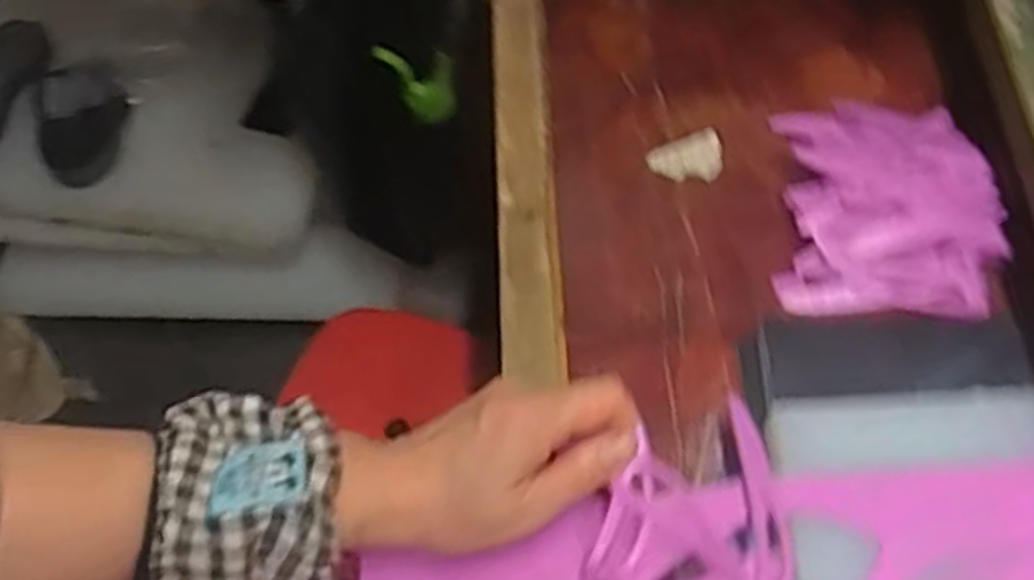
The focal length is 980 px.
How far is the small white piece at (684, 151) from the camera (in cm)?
58.1
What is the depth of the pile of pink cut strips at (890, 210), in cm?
54.1
